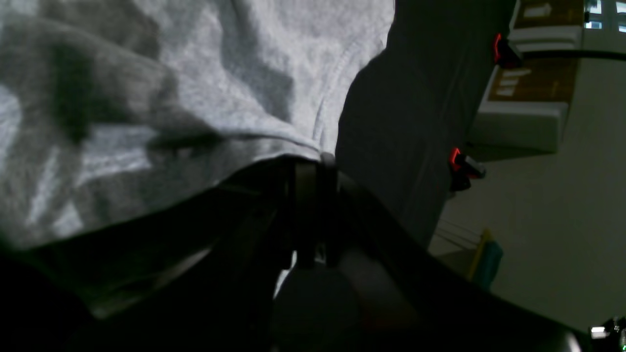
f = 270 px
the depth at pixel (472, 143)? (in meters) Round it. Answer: 2.2 meters
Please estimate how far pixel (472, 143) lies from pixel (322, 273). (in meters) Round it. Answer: 2.4 meters
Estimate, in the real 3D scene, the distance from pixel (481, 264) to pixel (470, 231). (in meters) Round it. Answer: 0.7 meters
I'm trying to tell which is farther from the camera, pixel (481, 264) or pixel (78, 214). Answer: Pixel (481, 264)
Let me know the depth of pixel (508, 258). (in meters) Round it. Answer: 1.8 meters
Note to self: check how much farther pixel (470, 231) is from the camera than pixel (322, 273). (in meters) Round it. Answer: 1.8 meters
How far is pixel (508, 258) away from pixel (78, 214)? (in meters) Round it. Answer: 2.3 meters
